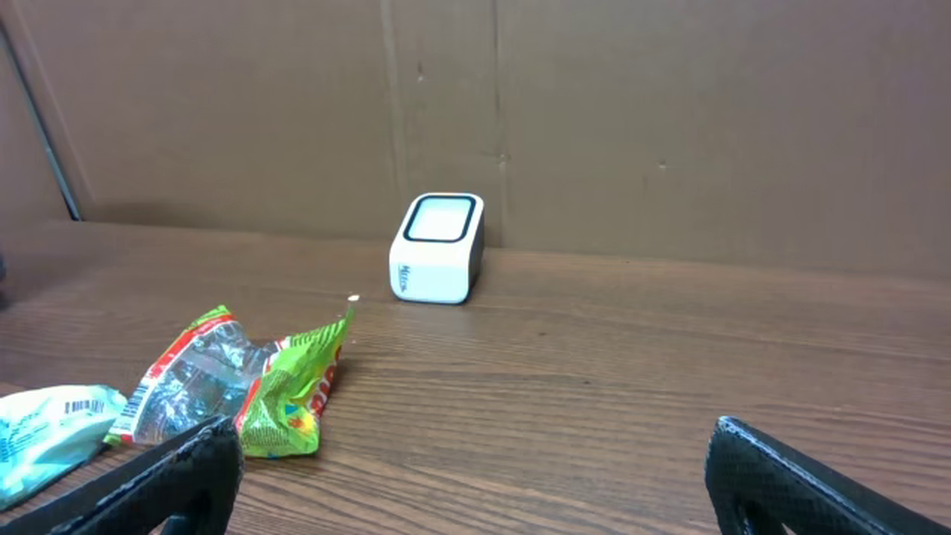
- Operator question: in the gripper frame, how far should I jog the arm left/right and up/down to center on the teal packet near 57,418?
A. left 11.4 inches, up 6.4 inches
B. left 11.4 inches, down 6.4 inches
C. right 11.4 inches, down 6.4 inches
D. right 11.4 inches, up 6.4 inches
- B
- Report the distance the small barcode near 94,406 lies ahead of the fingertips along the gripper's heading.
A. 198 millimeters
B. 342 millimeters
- A
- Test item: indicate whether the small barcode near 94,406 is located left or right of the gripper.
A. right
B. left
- B
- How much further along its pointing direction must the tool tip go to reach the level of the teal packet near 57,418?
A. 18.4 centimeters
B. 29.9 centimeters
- A
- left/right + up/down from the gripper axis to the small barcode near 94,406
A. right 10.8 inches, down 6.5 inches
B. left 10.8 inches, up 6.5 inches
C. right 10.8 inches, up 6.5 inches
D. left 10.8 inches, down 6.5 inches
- D
